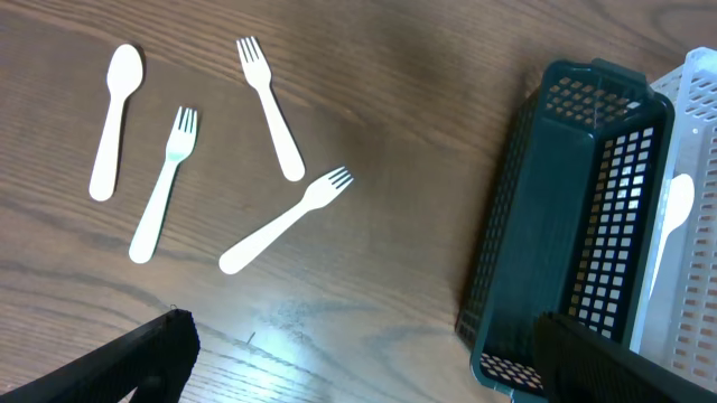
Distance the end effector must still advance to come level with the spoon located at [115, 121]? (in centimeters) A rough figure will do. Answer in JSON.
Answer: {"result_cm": 30}
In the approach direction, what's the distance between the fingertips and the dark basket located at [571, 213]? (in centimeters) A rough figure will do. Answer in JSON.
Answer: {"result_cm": 28}
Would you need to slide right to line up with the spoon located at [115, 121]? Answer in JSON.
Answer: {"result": false}
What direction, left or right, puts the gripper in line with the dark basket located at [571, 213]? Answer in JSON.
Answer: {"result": "right"}
